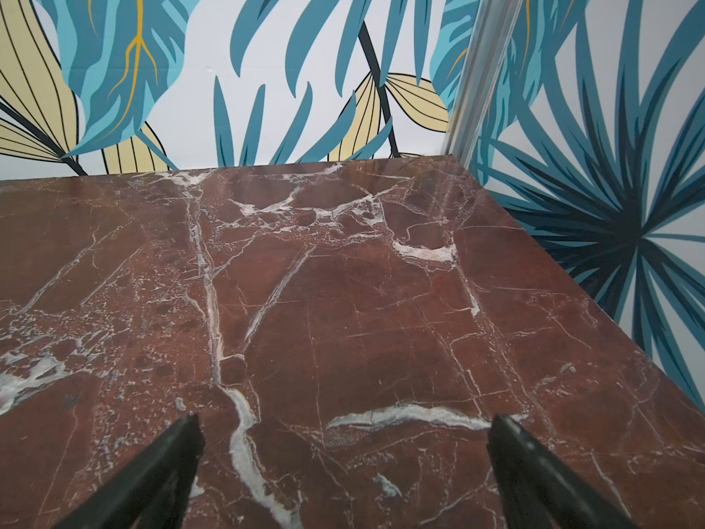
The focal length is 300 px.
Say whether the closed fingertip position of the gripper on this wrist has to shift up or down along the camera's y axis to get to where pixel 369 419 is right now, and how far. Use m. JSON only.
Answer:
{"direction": "down", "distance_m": 0.043}

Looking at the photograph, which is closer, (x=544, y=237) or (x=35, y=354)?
(x=35, y=354)

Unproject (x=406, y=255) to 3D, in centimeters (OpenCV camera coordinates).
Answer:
(5.4, -0.9, 30.2)

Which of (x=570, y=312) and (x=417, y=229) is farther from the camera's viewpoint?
(x=417, y=229)

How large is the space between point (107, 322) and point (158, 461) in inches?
8.03

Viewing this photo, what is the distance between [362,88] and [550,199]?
0.269 meters

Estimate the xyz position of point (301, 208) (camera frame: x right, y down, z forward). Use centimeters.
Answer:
(-6.0, -6.0, 34.1)

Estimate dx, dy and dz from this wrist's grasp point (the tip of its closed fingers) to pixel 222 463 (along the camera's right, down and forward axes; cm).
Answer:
(-7.2, 5.7, 7.3)

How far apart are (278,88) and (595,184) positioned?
0.371m

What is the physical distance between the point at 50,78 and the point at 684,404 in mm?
637

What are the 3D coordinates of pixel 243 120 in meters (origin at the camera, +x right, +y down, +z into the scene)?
(-0.146, -0.179, 0.387)

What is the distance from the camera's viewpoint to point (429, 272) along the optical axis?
0.287 metres

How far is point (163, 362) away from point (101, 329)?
61mm

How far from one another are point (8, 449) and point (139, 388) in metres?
0.067

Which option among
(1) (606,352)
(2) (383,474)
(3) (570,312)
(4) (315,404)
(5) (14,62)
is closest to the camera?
(2) (383,474)

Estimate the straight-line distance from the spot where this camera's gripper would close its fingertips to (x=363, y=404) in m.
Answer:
0.110

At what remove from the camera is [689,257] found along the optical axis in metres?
0.242

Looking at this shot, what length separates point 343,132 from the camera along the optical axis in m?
0.432

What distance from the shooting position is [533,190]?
0.371 m

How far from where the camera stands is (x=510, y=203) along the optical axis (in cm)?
41.1

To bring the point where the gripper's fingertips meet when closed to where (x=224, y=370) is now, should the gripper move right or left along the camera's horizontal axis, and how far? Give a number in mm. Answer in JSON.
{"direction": "left", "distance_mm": 88}

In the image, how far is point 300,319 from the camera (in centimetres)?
23.9

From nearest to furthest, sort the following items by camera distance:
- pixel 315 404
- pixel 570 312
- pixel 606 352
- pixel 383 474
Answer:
1. pixel 383 474
2. pixel 315 404
3. pixel 606 352
4. pixel 570 312

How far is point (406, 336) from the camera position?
0.237 metres

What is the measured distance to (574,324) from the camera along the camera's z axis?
25.8cm

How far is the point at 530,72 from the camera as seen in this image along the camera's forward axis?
0.354 meters

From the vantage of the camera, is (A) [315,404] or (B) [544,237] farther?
(B) [544,237]
